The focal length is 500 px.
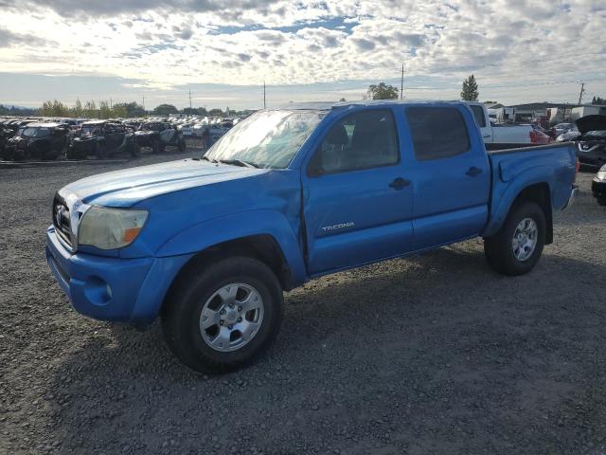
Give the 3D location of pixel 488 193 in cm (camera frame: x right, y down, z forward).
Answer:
(182, -33, 488)

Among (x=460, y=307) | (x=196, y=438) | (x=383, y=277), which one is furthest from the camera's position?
(x=383, y=277)

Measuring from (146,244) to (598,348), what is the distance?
3402 millimetres

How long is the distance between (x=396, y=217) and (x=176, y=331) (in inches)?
80.0

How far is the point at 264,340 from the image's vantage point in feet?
11.6

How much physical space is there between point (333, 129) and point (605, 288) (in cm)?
338

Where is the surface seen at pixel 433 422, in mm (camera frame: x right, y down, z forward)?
(761, 1137, 2895)

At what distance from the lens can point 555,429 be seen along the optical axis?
2814mm

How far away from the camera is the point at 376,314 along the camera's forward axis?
4.46 m

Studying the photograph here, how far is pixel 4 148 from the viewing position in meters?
20.0

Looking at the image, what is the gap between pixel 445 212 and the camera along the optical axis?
15.0 feet

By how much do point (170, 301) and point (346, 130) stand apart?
1896 millimetres

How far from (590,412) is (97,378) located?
317 centimetres

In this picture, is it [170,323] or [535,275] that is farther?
[535,275]

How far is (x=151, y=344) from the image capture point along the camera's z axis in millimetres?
3883

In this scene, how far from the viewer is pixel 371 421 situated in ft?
9.54

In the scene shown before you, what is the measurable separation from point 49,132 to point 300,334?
799 inches

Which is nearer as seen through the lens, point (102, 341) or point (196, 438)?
point (196, 438)

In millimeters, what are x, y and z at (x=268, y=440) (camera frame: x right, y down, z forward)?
(-192, 1184, 2758)

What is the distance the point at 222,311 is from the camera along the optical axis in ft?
11.0

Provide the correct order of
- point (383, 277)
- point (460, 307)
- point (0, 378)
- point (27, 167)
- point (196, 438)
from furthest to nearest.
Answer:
point (27, 167) > point (383, 277) > point (460, 307) > point (0, 378) > point (196, 438)

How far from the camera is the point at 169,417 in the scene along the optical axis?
9.74 feet

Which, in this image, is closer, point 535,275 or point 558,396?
point 558,396
